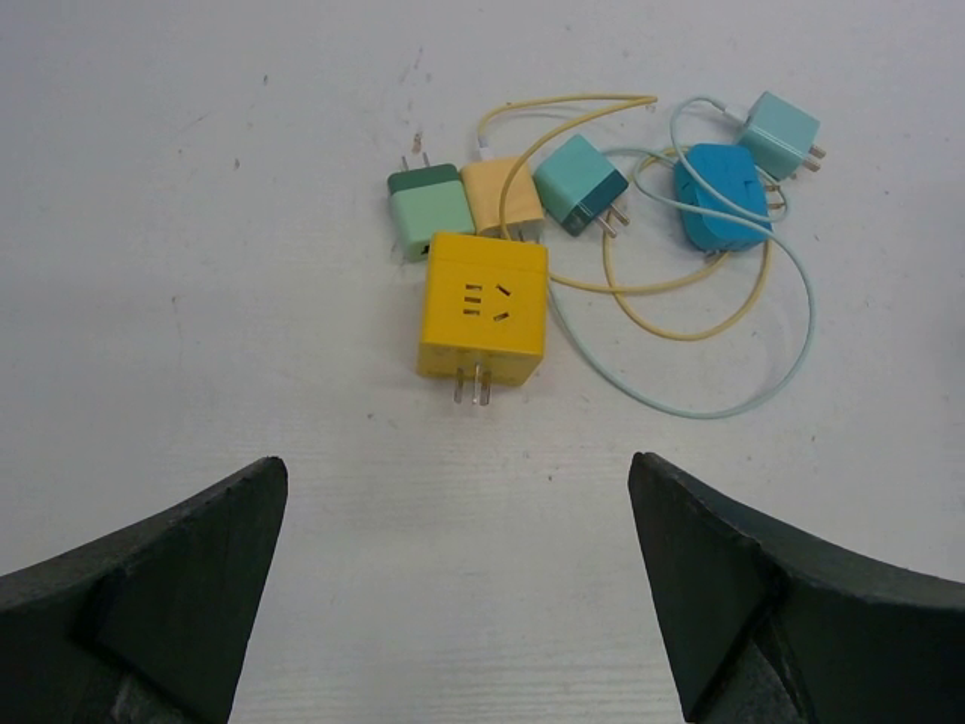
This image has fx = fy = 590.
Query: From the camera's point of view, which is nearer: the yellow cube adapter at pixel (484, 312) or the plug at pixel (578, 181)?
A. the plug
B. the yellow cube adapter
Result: B
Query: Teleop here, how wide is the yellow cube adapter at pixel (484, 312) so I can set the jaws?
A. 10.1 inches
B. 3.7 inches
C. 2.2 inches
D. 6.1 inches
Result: C
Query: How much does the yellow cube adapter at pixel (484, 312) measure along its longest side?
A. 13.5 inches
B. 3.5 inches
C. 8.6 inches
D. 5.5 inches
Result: B
